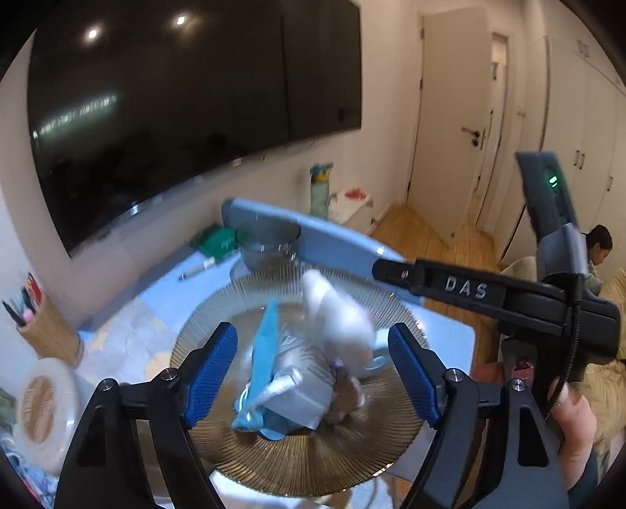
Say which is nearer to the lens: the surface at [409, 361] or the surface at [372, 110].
the surface at [409, 361]
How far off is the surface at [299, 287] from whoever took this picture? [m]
approximately 0.353 m
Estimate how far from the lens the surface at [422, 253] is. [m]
approximately 1.750 m
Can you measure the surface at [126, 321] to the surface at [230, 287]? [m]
approximately 0.216 m
